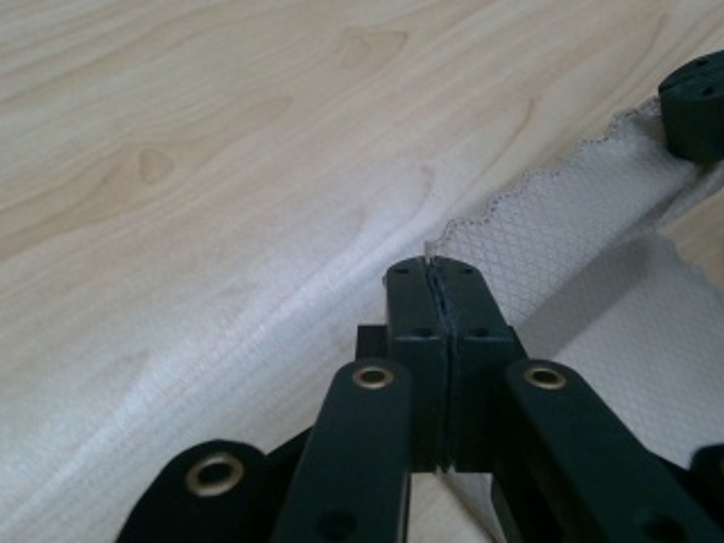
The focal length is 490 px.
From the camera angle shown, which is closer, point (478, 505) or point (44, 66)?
point (478, 505)

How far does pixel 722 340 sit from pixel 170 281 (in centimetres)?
18.6

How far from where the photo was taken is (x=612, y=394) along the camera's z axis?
5.87 inches

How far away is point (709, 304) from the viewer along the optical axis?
0.563 ft

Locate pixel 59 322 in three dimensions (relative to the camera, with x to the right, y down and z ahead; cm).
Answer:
(-8.8, 1.5, 14.5)

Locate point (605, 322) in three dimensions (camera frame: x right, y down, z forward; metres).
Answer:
(0.083, 0.017, 0.164)

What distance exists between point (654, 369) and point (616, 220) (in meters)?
0.06

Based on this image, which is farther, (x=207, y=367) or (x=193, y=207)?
(x=193, y=207)

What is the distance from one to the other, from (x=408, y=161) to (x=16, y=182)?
13.4cm

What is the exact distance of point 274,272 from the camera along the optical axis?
160 mm

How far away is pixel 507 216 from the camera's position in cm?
12.1

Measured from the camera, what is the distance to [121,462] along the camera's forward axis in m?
0.13

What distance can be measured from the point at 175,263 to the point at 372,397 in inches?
4.35

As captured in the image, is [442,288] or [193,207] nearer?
[442,288]

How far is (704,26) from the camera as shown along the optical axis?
9.92 inches

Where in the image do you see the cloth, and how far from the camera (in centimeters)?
(569,216), 12.6 centimeters

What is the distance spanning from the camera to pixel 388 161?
0.19 m

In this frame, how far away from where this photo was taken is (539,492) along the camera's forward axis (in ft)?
0.20
